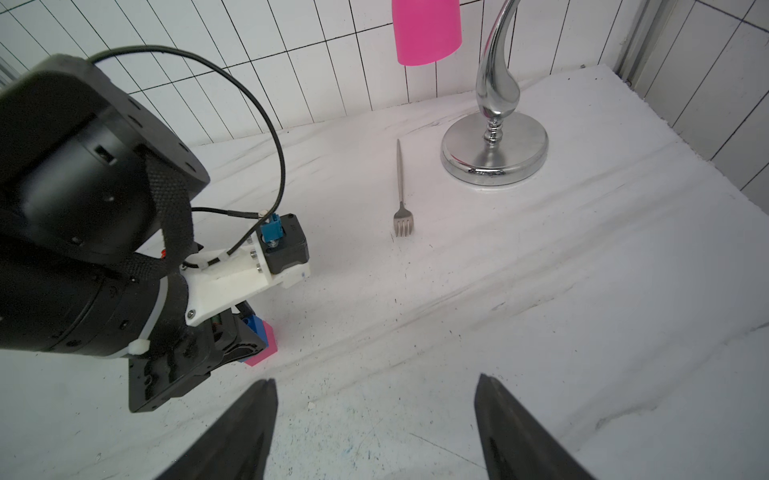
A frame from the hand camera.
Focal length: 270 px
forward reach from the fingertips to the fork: 0.28 m
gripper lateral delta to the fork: right by 0.04 m
